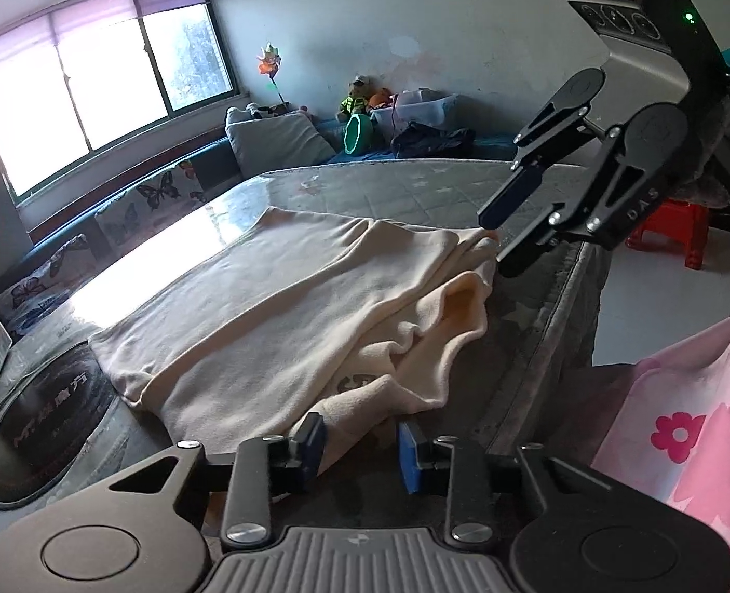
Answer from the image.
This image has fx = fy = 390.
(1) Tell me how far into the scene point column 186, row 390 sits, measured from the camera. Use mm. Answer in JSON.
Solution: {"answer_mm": 209}
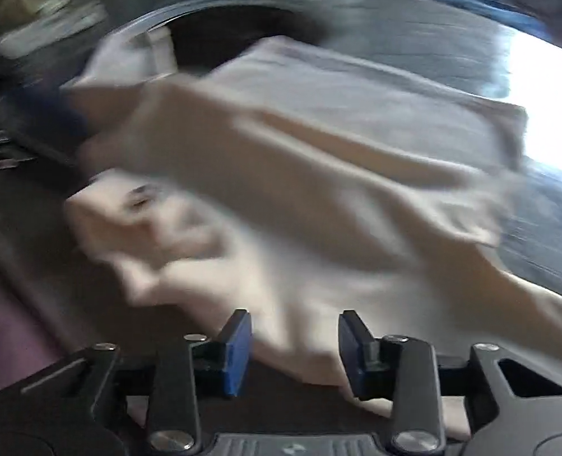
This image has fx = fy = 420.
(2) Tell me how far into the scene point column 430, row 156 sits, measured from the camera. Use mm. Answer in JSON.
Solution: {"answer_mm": 294}
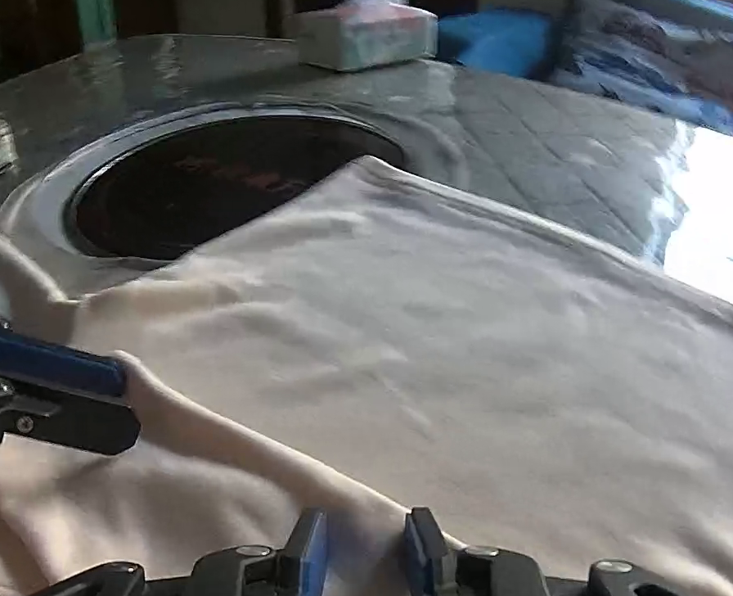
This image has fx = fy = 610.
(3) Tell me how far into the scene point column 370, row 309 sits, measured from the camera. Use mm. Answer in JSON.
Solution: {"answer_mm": 267}
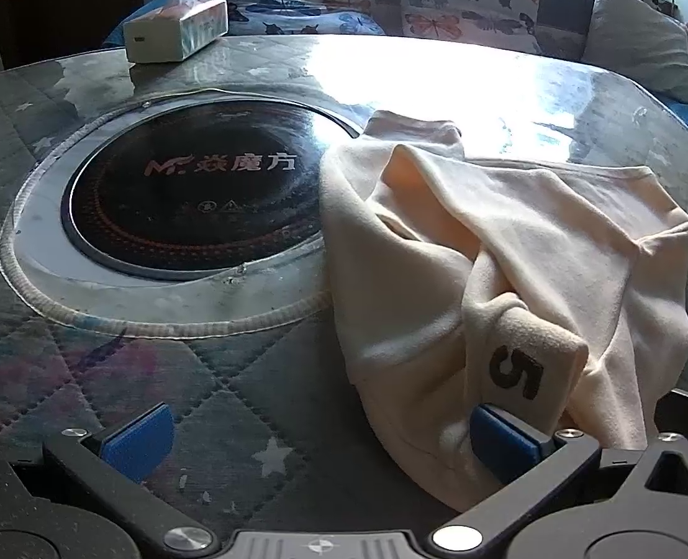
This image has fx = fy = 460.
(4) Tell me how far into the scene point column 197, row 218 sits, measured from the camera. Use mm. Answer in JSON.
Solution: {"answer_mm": 284}
